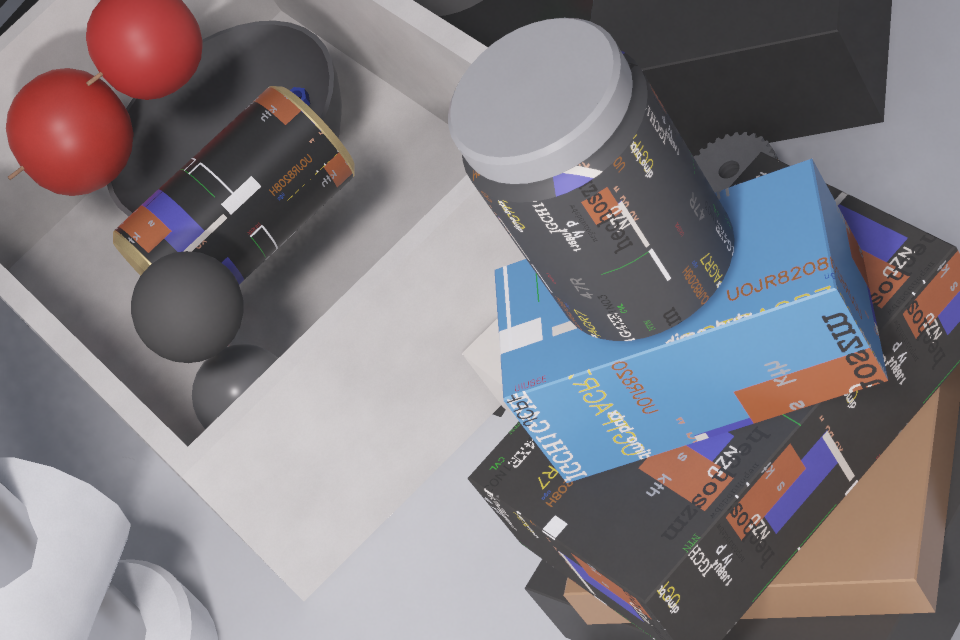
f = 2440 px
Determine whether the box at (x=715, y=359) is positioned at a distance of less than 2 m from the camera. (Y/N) Y
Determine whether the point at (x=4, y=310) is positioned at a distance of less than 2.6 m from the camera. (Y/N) Y
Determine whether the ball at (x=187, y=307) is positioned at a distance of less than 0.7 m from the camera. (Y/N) N
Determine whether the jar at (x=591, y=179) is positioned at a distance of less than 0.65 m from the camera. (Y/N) N
